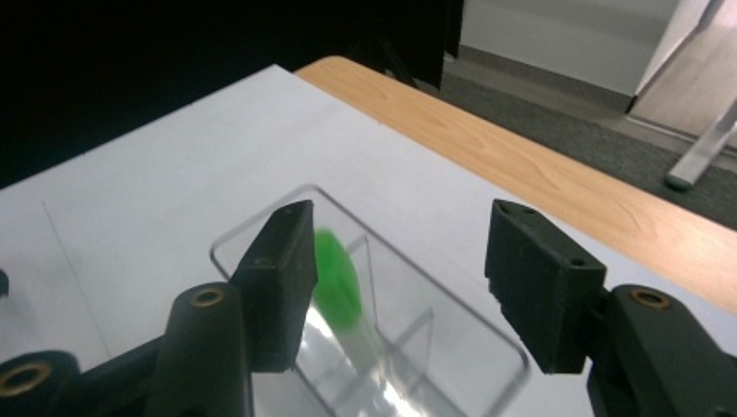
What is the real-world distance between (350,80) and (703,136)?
1.398 metres

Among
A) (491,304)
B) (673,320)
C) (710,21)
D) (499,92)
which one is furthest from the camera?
(710,21)

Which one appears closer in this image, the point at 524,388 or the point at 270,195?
the point at 524,388

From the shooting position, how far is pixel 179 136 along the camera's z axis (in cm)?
40.4

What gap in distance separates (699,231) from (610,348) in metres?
0.318

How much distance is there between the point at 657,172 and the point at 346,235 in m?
1.350

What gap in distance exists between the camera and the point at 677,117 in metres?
1.421

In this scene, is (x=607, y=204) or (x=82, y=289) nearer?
(x=82, y=289)

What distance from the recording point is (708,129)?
1.293 metres

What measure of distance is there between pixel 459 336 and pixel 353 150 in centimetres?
20.4

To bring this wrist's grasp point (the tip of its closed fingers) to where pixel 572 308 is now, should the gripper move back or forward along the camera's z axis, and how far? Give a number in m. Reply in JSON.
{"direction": "back", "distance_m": 0.042}

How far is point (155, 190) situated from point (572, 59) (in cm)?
164.8

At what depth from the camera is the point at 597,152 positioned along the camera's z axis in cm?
132.0

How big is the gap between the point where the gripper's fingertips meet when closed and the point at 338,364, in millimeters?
151

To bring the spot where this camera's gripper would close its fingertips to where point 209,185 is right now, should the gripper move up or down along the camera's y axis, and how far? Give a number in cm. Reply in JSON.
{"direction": "up", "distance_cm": 2.8}

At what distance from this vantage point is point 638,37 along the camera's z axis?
1299mm

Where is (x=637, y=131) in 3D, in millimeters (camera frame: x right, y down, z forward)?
(990, -283, 1380)

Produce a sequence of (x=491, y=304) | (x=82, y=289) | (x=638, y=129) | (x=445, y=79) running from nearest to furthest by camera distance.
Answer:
(x=491, y=304)
(x=82, y=289)
(x=638, y=129)
(x=445, y=79)

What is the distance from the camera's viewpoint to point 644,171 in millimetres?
1243

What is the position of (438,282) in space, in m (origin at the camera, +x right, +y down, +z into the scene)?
(0.050, 0.052, 0.266)

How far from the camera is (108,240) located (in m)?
0.311

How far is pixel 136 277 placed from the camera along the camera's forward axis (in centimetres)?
28.5

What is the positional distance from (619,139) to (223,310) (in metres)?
1.613

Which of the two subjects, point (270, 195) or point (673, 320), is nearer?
point (673, 320)

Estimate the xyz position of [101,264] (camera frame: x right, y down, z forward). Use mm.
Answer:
(-209, 45, 294)

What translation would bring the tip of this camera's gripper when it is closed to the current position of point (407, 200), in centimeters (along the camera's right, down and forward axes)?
(2.5, -1.3, 20.8)

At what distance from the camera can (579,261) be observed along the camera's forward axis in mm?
71
